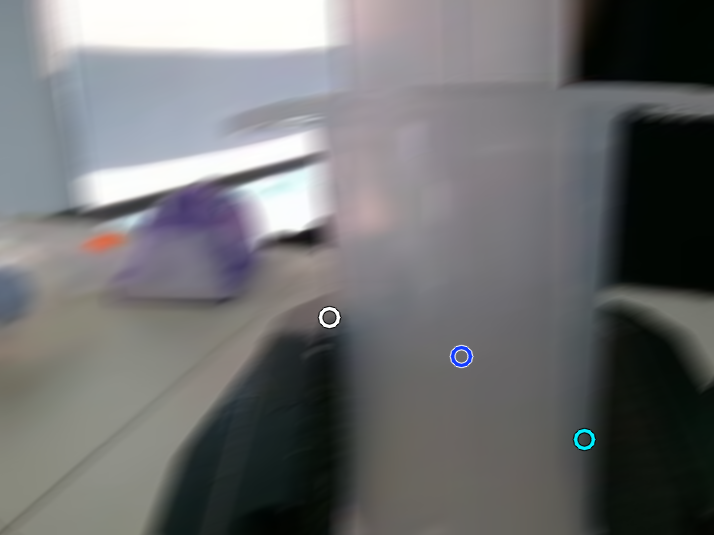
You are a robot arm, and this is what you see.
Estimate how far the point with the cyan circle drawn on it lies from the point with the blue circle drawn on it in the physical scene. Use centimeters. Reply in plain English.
I'd say 2.0 centimetres.

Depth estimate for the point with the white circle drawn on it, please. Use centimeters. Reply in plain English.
Depth: 8.6 centimetres.

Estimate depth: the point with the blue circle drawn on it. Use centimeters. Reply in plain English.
That's 7.4 centimetres.

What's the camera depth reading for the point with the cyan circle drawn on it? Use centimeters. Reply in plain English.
Estimated at 7.8 centimetres.

